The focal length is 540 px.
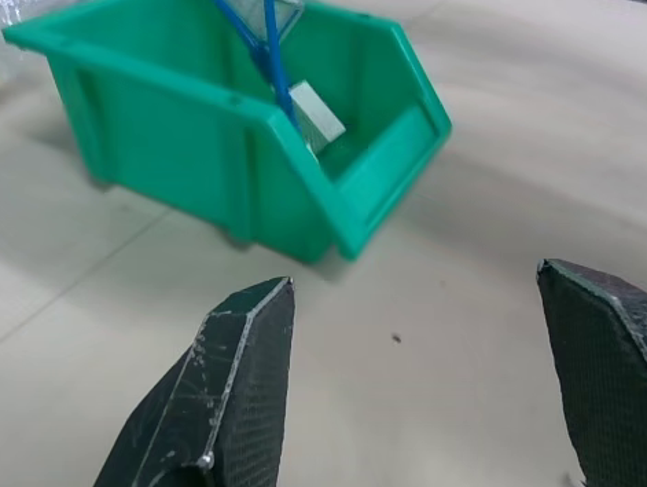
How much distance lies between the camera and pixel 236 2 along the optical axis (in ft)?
1.01

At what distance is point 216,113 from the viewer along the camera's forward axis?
0.22m

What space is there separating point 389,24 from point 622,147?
0.18 metres

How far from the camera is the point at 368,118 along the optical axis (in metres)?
0.31

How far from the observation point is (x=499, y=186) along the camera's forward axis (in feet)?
0.99

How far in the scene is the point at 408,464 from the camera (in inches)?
6.86

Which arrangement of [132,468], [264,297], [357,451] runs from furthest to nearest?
[357,451]
[264,297]
[132,468]

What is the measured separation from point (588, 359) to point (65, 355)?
0.640 ft

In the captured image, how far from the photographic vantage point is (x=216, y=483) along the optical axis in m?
0.06

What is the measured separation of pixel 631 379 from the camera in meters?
0.07

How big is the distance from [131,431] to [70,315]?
18.2cm

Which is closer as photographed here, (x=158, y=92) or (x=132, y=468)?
(x=132, y=468)

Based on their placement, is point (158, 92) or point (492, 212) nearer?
point (158, 92)

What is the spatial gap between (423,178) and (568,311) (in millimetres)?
225

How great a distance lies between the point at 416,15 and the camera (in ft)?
1.67

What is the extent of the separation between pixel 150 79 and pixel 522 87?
0.28 metres

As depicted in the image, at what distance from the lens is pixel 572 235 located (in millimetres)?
268

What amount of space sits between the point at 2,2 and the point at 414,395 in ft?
1.00

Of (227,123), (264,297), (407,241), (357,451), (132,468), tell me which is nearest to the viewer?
(132,468)

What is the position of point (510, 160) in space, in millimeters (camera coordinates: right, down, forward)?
(113, -51, 321)

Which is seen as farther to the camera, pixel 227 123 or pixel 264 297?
pixel 227 123

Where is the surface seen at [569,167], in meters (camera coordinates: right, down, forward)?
(0.149, -0.047, 0.317)

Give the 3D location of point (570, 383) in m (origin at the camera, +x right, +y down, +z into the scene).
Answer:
(0.041, 0.023, 0.085)
